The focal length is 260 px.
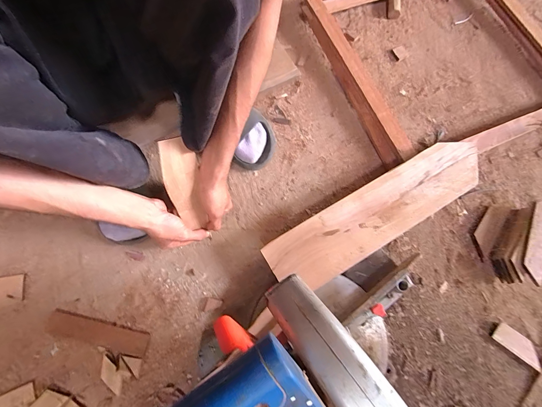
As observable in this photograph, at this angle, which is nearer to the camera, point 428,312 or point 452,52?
point 428,312

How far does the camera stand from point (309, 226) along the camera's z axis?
1.585 feet

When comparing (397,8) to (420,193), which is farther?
(397,8)

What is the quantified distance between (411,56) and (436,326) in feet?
2.076

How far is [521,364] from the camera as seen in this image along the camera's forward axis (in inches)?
18.11

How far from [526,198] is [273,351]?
67.7cm

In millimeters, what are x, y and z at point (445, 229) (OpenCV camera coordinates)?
(355, 53, 536)

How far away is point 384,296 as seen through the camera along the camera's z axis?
0.431 metres

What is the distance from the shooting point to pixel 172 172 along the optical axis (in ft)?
1.403

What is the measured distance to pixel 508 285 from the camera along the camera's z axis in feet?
1.638

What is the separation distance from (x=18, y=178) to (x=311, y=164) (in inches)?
18.38

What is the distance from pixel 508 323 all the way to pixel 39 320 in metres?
0.855

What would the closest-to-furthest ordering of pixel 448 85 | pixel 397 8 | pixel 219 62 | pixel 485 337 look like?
1. pixel 219 62
2. pixel 485 337
3. pixel 448 85
4. pixel 397 8

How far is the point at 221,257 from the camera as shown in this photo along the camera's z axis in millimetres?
516

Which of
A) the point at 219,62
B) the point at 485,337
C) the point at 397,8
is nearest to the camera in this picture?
the point at 219,62

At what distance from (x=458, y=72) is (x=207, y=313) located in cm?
80.5

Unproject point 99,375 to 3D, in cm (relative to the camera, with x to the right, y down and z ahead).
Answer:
(-29.8, 29.8, 45.7)

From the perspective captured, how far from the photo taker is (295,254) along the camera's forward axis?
1.543 ft

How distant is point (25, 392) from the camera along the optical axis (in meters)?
0.443

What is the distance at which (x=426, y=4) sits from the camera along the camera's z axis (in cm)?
73.6

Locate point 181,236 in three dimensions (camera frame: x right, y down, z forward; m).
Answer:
(-0.154, 0.056, 0.452)

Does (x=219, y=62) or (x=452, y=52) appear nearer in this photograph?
(x=219, y=62)

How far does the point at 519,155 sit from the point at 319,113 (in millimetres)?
449
